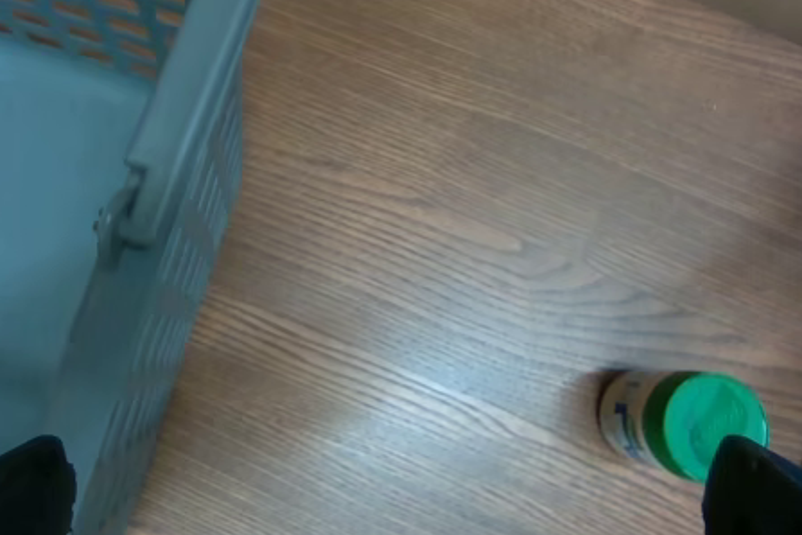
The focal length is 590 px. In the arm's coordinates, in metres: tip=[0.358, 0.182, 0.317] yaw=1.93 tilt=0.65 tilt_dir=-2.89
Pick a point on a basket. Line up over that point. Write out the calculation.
Basket: pixel (11, 72)
Spot straight below the gripper: (318, 396)
Gap right in the image ≈ -0.229 m
Gap up in the image ≈ 0.229 m
Image right, in the arm's axes = (cos(yaw), sin(yaw)) = (cos(1.93), sin(1.93)) = (-0.352, 0.936)
Image up, in the arm's axes = (-sin(yaw), cos(yaw)) = (-0.936, -0.352)
Move = gap right * image right + gap up * image up = -0.229 * (-0.352, 0.936) + 0.229 * (-0.936, -0.352) = (-0.134, -0.295) m
Target = tip + move = (0.358, 0.182) + (-0.134, -0.295) = (0.224, -0.113) m
Distance to move = sqrt((-0.134)^2 + (-0.295)^2) = 0.324 m
Lined up to begin with (within 0.02 m)? 0.324 >= 0.02, so no
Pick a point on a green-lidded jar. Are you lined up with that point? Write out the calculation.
Green-lidded jar: pixel (670, 410)
Spot straight below the gripper: (318, 396)
Gap right in the image ≈ 0.173 m
Gap up in the image ≈ -0.001 m
Image right, in the arm's axes = (cos(yaw), sin(yaw)) = (cos(1.93), sin(1.93)) = (-0.352, 0.936)
Image up, in the arm's axes = (-sin(yaw), cos(yaw)) = (-0.936, -0.352)
Move = gap right * image right + gap up * image up = 0.173 * (-0.352, 0.936) + (-0.001) * (-0.936, -0.352) = (-0.060, 0.162) m
Target = tip + move = (0.358, 0.182) + (-0.060, 0.162) = (0.298, 0.344) m
Distance to move = sqrt((-0.060)^2 + 0.162^2) = 0.173 m
Lined up (within 0.02 m)? 0.173 >= 0.02, so no
